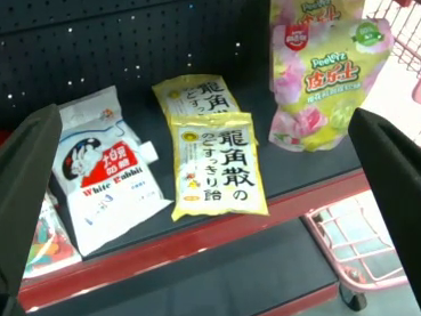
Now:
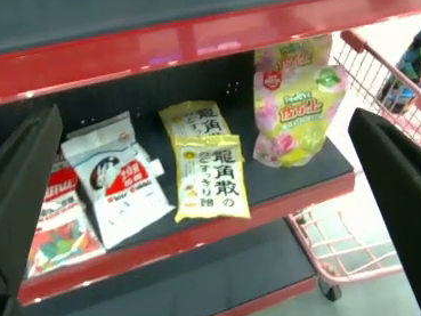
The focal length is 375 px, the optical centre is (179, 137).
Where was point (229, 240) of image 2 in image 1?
[237, 241]
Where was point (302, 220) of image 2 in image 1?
[319, 218]
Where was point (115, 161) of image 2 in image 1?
[96, 143]
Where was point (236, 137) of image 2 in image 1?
[248, 115]
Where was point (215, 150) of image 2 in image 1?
[221, 130]
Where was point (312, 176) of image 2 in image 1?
[341, 163]
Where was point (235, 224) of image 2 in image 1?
[249, 222]
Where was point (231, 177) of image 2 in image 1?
[242, 163]
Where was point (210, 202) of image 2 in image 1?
[217, 195]
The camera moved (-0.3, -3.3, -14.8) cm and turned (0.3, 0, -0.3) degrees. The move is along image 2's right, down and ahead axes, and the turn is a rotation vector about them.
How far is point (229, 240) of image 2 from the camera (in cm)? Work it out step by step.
In image 1: (237, 241)
Lens distortion: small
Corrected for the turn = (237, 241) rotated by (-0.3, 0, 0.3) degrees = (237, 243)
Shift in x = 237 - 229 = 8 px, too small to triangulate
Depth by eye ≈ 103.7 cm
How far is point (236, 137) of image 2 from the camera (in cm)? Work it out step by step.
In image 1: (248, 115)
Lens distortion: small
Corrected for the turn = (248, 115) rotated by (-0.3, 0, 0.3) degrees = (248, 117)
Shift in y = 117 - 137 = -20 px
Pixels from centre = 117 - 137 = -20 px
Depth = (focal length × move down - pixels from centre × move ahead) / shift = (375 × (-3.3) - (-20) × (-14.8)) / (-20) = (-1237.5 - 296) / (-20) = -1533.5 / (-20) = 76.7 cm
